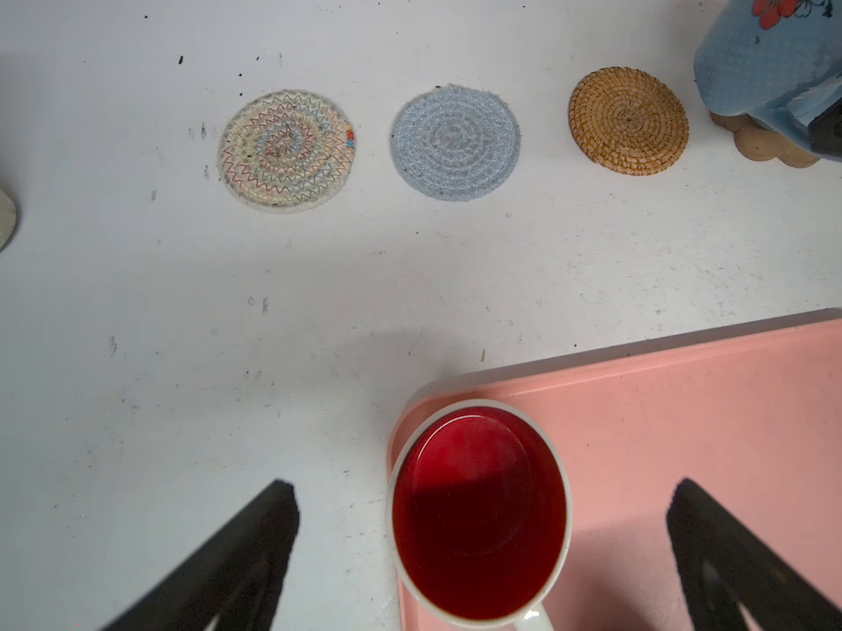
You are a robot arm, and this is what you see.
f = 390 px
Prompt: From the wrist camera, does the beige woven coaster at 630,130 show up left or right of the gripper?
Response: right

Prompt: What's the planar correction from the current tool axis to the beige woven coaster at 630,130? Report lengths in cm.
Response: right 13 centimeters and up 4 centimeters

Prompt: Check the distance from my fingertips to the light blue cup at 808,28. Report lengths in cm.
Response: approx. 24 centimeters

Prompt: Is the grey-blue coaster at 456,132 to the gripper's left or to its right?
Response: left

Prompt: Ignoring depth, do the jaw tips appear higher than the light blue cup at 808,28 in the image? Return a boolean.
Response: false

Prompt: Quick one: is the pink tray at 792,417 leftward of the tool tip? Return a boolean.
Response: false

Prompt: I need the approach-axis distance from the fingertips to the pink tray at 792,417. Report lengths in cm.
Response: approx. 14 centimeters

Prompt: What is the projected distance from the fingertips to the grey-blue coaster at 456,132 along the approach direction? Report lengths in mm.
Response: approx. 280 millimeters

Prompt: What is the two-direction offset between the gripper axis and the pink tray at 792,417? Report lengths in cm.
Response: right 22 centimeters and down 12 centimeters

